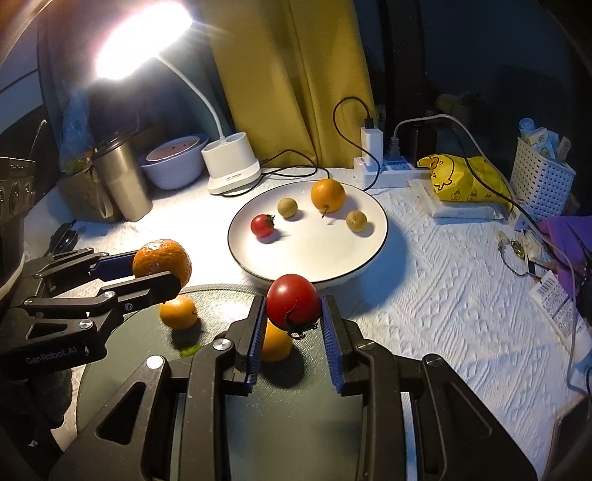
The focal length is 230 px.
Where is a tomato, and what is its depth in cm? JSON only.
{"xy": [292, 303], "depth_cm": 10.8}
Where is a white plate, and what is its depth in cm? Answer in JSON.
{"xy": [317, 248], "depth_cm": 24.9}
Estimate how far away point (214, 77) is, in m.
0.33
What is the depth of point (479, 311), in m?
0.16
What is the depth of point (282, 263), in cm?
23.9
